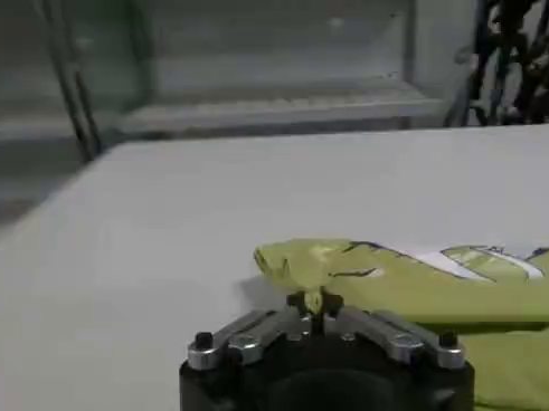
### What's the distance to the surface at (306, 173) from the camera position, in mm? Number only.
462

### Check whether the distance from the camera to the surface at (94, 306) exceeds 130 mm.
Yes

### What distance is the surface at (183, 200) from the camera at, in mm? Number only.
416

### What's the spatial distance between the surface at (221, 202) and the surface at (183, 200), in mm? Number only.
45

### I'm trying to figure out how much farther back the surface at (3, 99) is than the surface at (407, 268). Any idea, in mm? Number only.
1084

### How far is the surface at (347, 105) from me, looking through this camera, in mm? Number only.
1013

